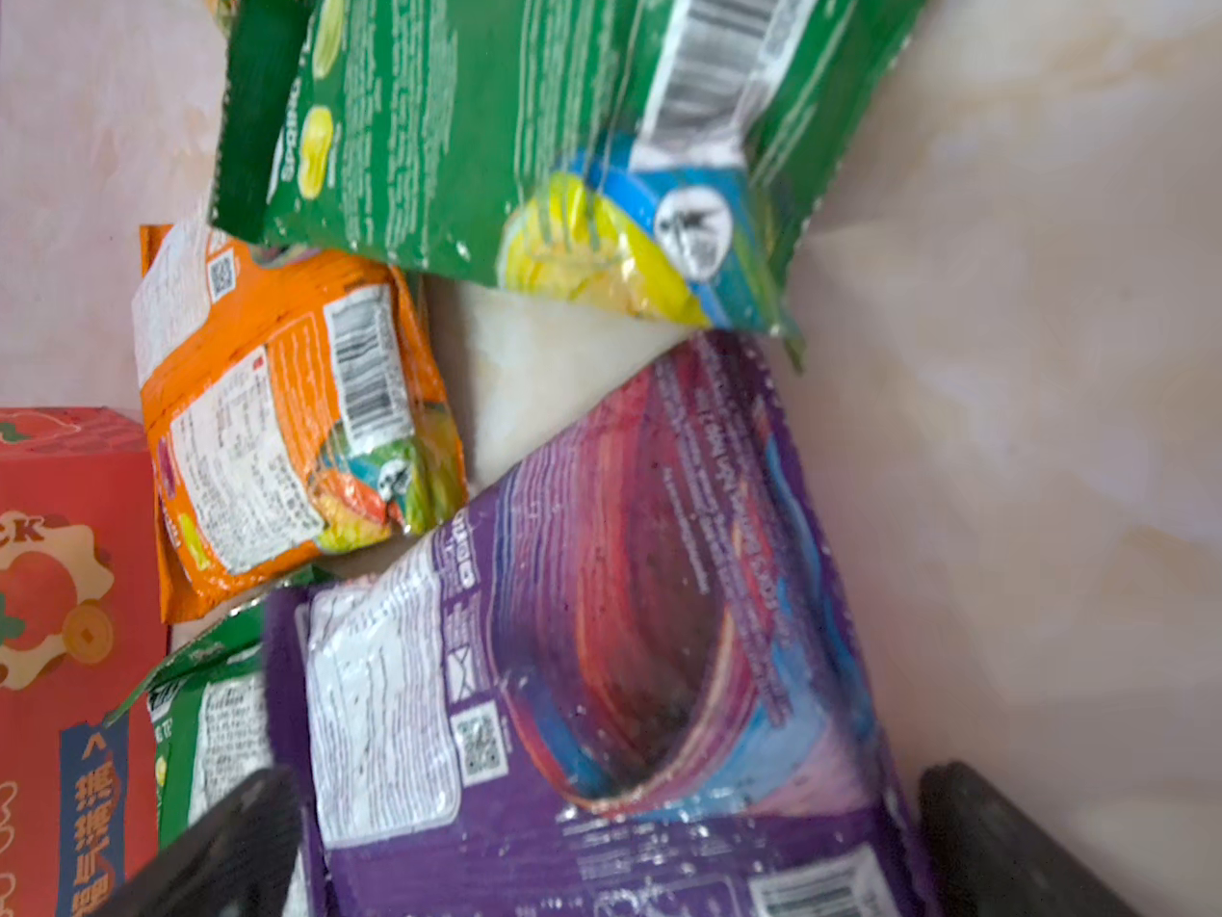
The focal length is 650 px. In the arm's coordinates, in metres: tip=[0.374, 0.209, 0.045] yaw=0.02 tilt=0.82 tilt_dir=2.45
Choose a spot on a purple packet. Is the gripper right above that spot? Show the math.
Purple packet: at (585, 655)
Where the gripper would land: (610, 794)
Offset right in the picture ~ -0.007 m
Offset up in the picture ~ 0.017 m
Picture right, in the arm's axes = (cos(yaw), sin(yaw)) = (cos(0.02), sin(0.02)) = (1.000, 0.020)
Picture up, in the arm's axes = (-sin(yaw), cos(yaw)) = (-0.020, 1.000)
Move = offset right * picture right + offset up * picture up = -0.007 * (1.000, 0.020) + 0.017 * (-0.020, 1.000) = (-0.007, 0.017) m
Target = tip + move = (0.374, 0.209) + (-0.007, 0.017) = (0.367, 0.226) m
Distance to move = sqrt((-0.007)**2 + 0.017**2) = 0.018 m
Lined up (within 0.02 m)? 0.018 < 0.02, so yes
